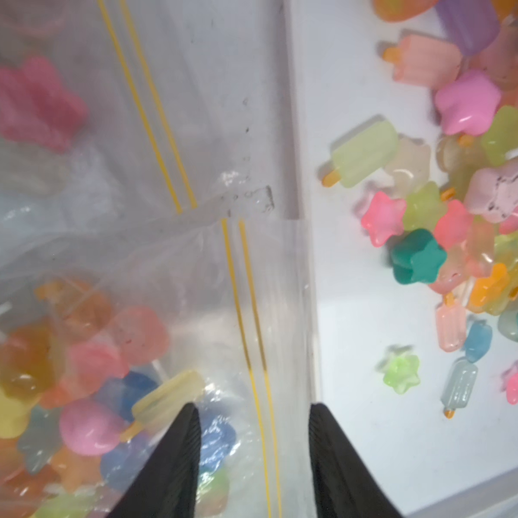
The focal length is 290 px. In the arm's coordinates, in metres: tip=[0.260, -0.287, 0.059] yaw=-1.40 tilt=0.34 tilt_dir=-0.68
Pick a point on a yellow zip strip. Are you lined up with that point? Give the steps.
Yellow zip strip: pixel (224, 220)
Spot straight below the gripper: (238, 352)
Gap right in the image ≈ -0.005 m
Gap up in the image ≈ 0.058 m
Image right, in the arm's axes = (cos(yaw), sin(yaw)) = (cos(-1.40), sin(-1.40)) = (0.170, -0.985)
Image up, in the arm's axes = (-sin(yaw), cos(yaw)) = (0.985, 0.170)
Move = gap right · image right + gap up · image up = -0.005 · (0.170, -0.985) + 0.058 · (0.985, 0.170) = (0.056, 0.015) m
Target = tip + move = (0.260, -0.287) + (0.056, 0.015) = (0.316, -0.272) m
Distance to move = √(0.056² + 0.015²) = 0.058 m
Lined up (within 0.02 m)? 0.058 ≥ 0.02, so no
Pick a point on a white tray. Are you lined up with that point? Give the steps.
White tray: pixel (448, 468)
Spot straight below the gripper: (238, 352)
Gap right in the image ≈ 0.138 m
Gap up in the image ≈ -0.104 m
Image right, in the arm's axes = (cos(yaw), sin(yaw)) = (cos(-1.40), sin(-1.40)) = (0.170, -0.985)
Image up, in the arm's axes = (-sin(yaw), cos(yaw)) = (0.985, 0.170)
Move = gap right · image right + gap up · image up = 0.138 · (0.170, -0.985) + (-0.104) · (0.985, 0.170) = (-0.079, -0.154) m
Target = tip + move = (0.260, -0.287) + (-0.079, -0.154) = (0.181, -0.441) m
Distance to move = √((-0.079)² + (-0.154)²) = 0.173 m
Lined up (within 0.02 m)? 0.173 ≥ 0.02, so no
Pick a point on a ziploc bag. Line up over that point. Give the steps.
Ziploc bag: pixel (5, 376)
Spot straight below the gripper: (238, 352)
Gap right in the image ≈ -0.081 m
Gap up in the image ≈ 0.013 m, ignoring height (the point only appears below the landing spot because of the viewpoint)
Image right, in the arm's axes = (cos(yaw), sin(yaw)) = (cos(-1.40), sin(-1.40)) = (0.170, -0.985)
Image up, in the arm's axes = (-sin(yaw), cos(yaw)) = (0.985, 0.170)
Move = gap right · image right + gap up · image up = -0.081 · (0.170, -0.985) + 0.013 · (0.985, 0.170) = (-0.001, 0.082) m
Target = tip + move = (0.260, -0.287) + (-0.001, 0.082) = (0.259, -0.205) m
Distance to move = √((-0.001)² + 0.082²) = 0.082 m
Lined up before moving (within 0.02 m)? 0.082 ≥ 0.02, so no
